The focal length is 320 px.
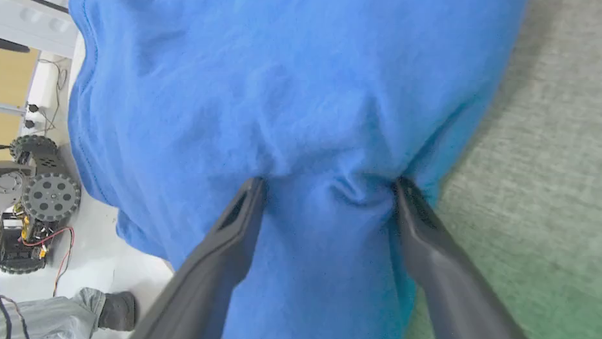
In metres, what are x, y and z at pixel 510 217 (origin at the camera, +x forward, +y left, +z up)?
(0.083, -0.058, -0.014)

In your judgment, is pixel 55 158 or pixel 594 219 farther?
pixel 55 158

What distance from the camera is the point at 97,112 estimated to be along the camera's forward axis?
185mm

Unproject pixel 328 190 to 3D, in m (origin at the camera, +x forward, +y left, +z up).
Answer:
(0.101, -0.009, -0.007)

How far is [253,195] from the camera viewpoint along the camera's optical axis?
0.327 ft

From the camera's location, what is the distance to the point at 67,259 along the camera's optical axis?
1672 millimetres

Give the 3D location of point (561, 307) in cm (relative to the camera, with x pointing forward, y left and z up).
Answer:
(7.6, -6.6, -3.5)

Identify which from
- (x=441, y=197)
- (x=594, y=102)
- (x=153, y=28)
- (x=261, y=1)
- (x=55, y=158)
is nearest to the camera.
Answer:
(x=594, y=102)

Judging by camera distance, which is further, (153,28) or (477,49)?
(153,28)

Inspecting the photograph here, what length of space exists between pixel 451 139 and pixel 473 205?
20mm

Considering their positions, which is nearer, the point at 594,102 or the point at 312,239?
the point at 594,102

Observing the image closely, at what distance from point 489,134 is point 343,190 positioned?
46 mm

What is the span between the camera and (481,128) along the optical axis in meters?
0.088

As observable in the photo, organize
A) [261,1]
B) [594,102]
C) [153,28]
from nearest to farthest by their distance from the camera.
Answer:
[594,102]
[261,1]
[153,28]

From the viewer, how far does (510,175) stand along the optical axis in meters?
0.083

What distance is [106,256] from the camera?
133.6 centimetres

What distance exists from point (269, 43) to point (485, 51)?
0.072 metres

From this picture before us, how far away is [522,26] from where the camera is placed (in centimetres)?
7.9

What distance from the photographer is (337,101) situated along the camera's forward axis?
0.312 ft

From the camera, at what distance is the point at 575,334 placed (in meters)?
0.074
